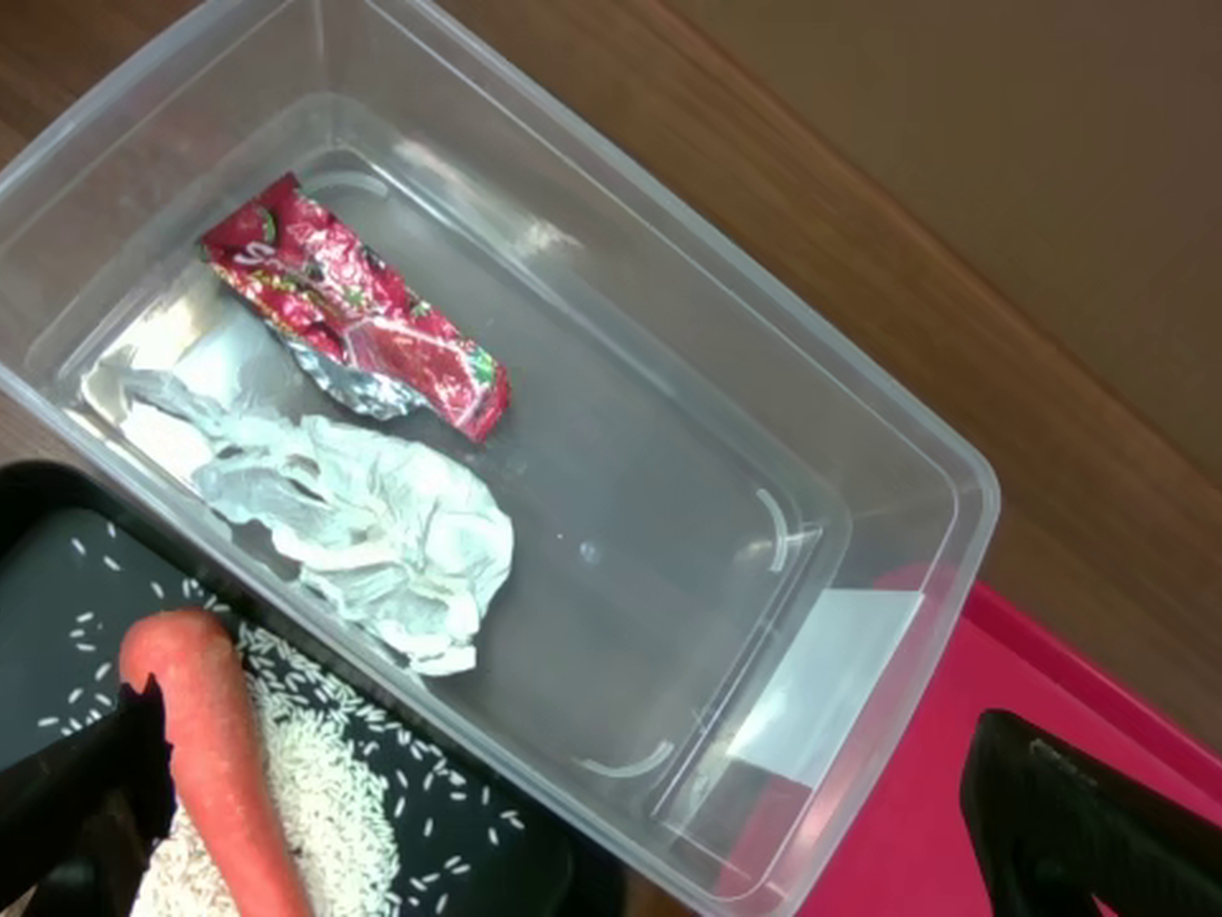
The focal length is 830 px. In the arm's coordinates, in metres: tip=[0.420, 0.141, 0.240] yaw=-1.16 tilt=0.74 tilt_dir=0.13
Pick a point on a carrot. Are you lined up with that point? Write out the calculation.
Carrot: at (174, 645)
Spot straight below the gripper: (433, 699)
Offset right in the image ~ -0.085 m
Offset up in the image ~ 0.015 m
Image right, in the arm's axes = (cos(yaw), sin(yaw)) = (cos(-1.16), sin(-1.16)) = (0.399, -0.917)
Image up, in the arm's axes = (-sin(yaw), cos(yaw)) = (0.917, 0.399)
Move = offset right * image right + offset up * image up = -0.085 * (0.399, -0.917) + 0.015 * (0.917, 0.399) = (-0.020, 0.084) m
Goal = tip + move = (0.420, 0.141) + (-0.020, 0.084) = (0.400, 0.225) m
Length of the move = sqrt((-0.020)**2 + 0.084**2) = 0.086 m
Lined up (within 0.02 m)? 0.086 >= 0.02, so no
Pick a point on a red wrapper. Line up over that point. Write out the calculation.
Red wrapper: at (332, 296)
Spot straight below the gripper: (433, 699)
Offset right in the image ~ -0.044 m
Offset up in the image ~ 0.159 m
Image right, in the arm's axes = (cos(yaw), sin(yaw)) = (cos(-1.16), sin(-1.16)) = (0.399, -0.917)
Image up, in the arm's axes = (-sin(yaw), cos(yaw)) = (0.917, 0.399)
Move = offset right * image right + offset up * image up = -0.044 * (0.399, -0.917) + 0.159 * (0.917, 0.399) = (0.128, 0.104) m
Goal = tip + move = (0.420, 0.141) + (0.128, 0.104) = (0.548, 0.245) m
Length of the move = sqrt(0.128**2 + 0.104**2) = 0.165 m
Lined up to begin with (within 0.02 m)? 0.165 >= 0.02, so no
